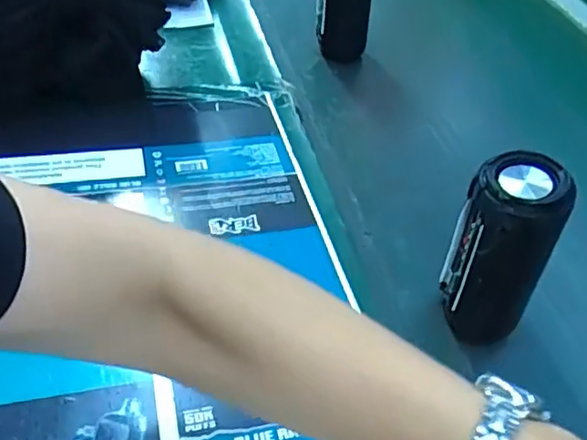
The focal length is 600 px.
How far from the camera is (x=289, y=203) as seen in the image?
0.536 m

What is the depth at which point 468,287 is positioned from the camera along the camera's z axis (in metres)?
0.428

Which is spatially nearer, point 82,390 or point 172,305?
point 172,305

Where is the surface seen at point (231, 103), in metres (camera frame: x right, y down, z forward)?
(-0.066, -0.122, 0.631)

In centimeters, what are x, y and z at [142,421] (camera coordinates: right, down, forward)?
(-9.6, 12.8, 38.0)

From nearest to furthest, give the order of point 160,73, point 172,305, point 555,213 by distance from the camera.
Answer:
point 172,305
point 555,213
point 160,73

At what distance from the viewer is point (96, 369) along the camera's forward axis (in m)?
0.394

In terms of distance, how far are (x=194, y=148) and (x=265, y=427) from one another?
0.950 ft

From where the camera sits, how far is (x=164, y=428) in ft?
1.225

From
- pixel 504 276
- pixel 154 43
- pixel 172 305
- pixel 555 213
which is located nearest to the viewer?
pixel 172 305

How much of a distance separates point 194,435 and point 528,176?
268 mm

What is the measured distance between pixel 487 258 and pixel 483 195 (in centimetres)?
4.6

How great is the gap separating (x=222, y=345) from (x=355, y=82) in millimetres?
506

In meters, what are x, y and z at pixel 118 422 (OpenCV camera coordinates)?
(-0.109, 0.127, 0.376)

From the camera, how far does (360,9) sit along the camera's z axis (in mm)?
704

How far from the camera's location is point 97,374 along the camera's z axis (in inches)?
15.50

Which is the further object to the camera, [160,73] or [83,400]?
[160,73]

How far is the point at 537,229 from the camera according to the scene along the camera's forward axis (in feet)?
1.253

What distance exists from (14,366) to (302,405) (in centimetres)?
19.6

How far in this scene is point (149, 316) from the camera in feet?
0.897

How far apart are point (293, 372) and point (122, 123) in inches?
16.59

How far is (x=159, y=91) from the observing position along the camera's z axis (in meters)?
0.630

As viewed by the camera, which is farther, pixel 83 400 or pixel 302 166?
pixel 302 166
